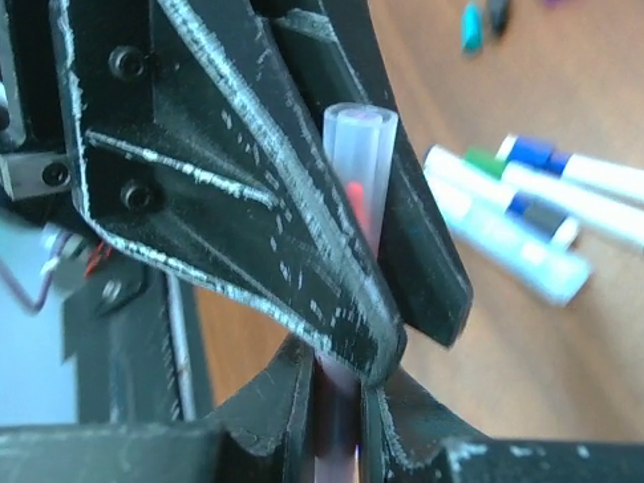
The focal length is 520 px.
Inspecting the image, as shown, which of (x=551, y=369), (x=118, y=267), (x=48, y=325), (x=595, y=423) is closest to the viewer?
(x=595, y=423)

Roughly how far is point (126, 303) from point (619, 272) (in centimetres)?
38.4

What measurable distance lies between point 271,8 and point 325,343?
63 mm

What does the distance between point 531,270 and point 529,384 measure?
60 mm

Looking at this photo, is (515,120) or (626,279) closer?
(626,279)

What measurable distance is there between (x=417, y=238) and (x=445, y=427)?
0.118ft

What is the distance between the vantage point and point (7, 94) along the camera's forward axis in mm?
120

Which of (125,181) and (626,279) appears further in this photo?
(626,279)

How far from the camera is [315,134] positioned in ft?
0.30

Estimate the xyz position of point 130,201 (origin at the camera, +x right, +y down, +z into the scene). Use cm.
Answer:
(-4.1, -0.9, 11.5)

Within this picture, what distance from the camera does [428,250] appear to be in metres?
0.10

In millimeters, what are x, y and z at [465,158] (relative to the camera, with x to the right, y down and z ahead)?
(89, -51, 325)

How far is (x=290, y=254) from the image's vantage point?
0.10m

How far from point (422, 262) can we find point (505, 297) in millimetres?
208

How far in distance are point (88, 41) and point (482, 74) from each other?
0.30 m

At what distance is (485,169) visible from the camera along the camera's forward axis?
0.32 meters

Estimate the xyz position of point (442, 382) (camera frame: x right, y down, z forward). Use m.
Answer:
(0.068, 0.080, 0.288)

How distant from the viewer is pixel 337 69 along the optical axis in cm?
9.6

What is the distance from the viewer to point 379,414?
0.08m

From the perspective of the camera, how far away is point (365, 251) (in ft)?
0.29

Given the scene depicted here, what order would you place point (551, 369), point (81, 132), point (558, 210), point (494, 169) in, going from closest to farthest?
1. point (81, 132)
2. point (551, 369)
3. point (558, 210)
4. point (494, 169)

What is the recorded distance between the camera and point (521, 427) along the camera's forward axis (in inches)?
10.12

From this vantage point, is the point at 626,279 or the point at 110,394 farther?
the point at 110,394
